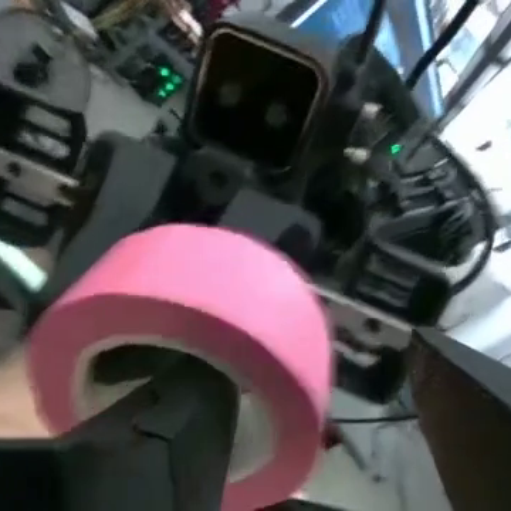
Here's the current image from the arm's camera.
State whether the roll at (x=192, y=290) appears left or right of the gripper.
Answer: Left
